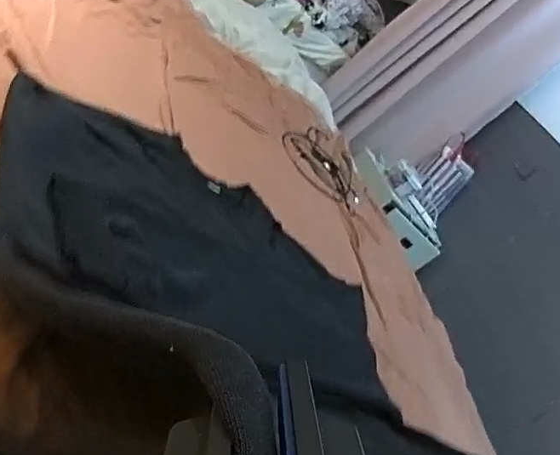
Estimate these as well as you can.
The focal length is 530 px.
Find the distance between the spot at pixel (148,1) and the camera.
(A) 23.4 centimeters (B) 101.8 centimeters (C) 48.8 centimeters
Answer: B
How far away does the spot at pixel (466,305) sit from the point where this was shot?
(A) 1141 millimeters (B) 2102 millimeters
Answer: B
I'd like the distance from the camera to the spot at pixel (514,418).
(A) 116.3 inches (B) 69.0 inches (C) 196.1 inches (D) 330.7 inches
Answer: B
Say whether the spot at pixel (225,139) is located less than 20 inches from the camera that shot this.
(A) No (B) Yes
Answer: A
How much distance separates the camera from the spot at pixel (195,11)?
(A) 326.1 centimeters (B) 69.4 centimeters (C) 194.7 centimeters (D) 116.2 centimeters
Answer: D
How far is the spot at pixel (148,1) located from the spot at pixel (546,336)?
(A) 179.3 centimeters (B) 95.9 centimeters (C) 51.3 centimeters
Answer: A
